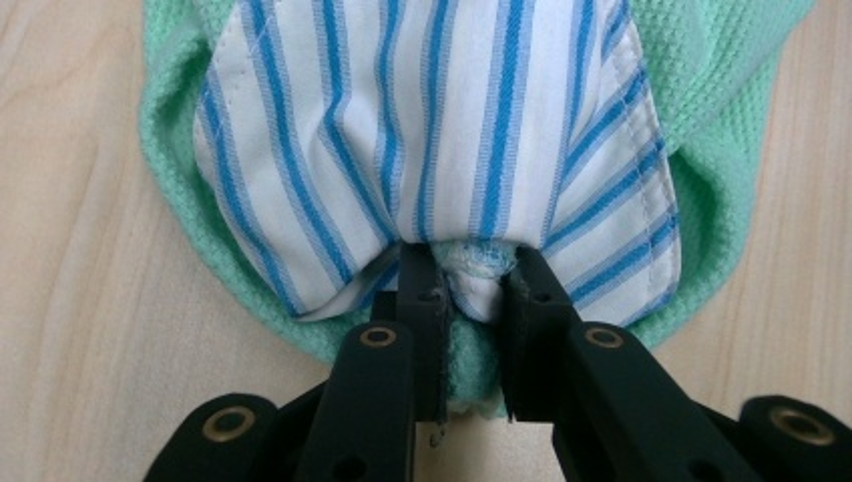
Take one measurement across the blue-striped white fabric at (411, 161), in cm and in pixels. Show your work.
Actual size ≈ 9.1 cm
Edge pixels: (197, 161), (664, 161)
Size in the image = 664 − 197 = 467 px
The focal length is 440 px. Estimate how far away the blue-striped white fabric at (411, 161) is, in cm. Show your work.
Depth = focal length × actual size / size in the image = 440 × 9.1 / 467 = 8.6 cm
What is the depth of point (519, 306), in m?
0.08
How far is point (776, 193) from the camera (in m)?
0.13
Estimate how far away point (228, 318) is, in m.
0.11
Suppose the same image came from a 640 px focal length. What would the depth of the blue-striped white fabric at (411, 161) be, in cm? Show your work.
Depth = focal length × actual size / size in the image = 640 × 9.1 / 467 = 12.5 cm
